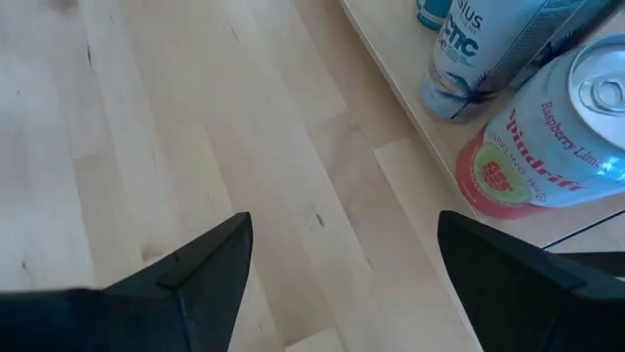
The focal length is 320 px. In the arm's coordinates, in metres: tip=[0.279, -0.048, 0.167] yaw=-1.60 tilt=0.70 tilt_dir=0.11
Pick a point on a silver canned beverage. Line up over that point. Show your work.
Silver canned beverage: pixel (541, 161)
Going straight down, the gripper lands at: (348, 264)
Offset right in the picture ≈ 0.090 m
Offset up in the picture ≈ 0.035 m
Picture right, in the arm's axes = (cos(yaw), sin(yaw)) = (cos(-1.60), sin(-1.60)) = (-0.029, -1.000)
Picture up, in the arm's axes = (-sin(yaw), cos(yaw)) = (1.000, -0.029)
Move = offset right × picture right + offset up × picture up = 0.090 × (-0.029, -1.000) + 0.035 × (1.000, -0.029) = (0.032, -0.091) m
Goal = tip + move = (0.279, -0.048) + (0.032, -0.091) = (0.311, -0.139) m
Length of the move = √(0.032² + (-0.091)²) = 0.096 m
Lined up before the move (within 0.02 m)? 0.096 ≥ 0.02, so no
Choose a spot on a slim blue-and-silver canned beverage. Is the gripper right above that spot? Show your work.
Slim blue-and-silver canned beverage: pixel (437, 15)
Going straight down, the gripper lands at: (348, 264)
Offset right in the picture ≈ 0.081 m
Offset up in the picture ≈ 0.196 m
Picture right, in the arm's axes = (cos(yaw), sin(yaw)) = (cos(-1.60), sin(-1.60)) = (-0.029, -1.000)
Picture up, in the arm's axes = (-sin(yaw), cos(yaw)) = (1.000, -0.029)
Move = offset right × picture right + offset up × picture up = 0.081 × (-0.029, -1.000) + 0.196 × (1.000, -0.029) = (0.194, -0.087) m
Goal = tip + move = (0.279, -0.048) + (0.194, -0.087) = (0.473, -0.135) m
Length of the move = √(0.194² + (-0.087)²) = 0.213 m
Lined up (within 0.02 m)? 0.213 ≥ 0.02, so no
